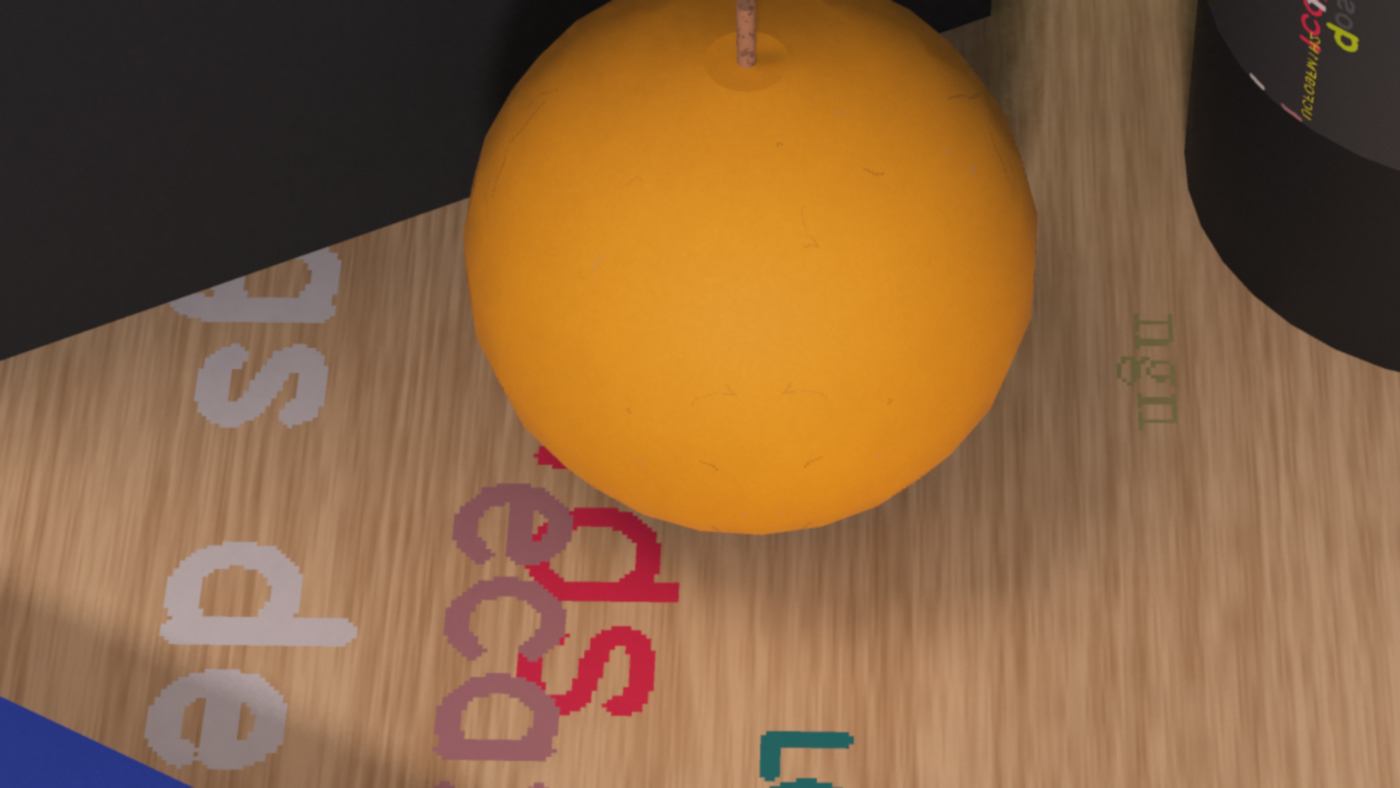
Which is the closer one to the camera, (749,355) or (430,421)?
(749,355)

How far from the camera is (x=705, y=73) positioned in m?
0.553

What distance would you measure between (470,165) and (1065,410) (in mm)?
97

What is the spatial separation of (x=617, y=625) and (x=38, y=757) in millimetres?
81

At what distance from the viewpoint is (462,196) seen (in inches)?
25.12

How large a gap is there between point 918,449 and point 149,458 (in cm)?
11.5

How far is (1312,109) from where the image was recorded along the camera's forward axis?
0.586 meters

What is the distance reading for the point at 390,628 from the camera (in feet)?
1.922

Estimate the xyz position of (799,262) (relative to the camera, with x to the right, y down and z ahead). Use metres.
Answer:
(0.013, -0.017, 0.544)

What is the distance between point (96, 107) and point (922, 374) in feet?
0.408

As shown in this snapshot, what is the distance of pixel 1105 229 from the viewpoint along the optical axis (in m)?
0.632

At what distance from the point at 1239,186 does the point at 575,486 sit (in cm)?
10.4

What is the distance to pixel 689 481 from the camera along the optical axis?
56.0 centimetres

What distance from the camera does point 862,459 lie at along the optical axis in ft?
1.836

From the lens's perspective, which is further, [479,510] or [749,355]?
[479,510]

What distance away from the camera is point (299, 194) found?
622mm

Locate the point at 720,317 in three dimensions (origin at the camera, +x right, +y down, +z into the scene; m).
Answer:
(0.003, -0.010, 0.545)

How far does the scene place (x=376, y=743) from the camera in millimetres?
573

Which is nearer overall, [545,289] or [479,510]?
[545,289]

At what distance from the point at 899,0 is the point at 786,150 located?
4.29 inches

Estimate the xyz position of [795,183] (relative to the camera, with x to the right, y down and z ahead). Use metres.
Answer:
(0.012, -0.027, 0.545)
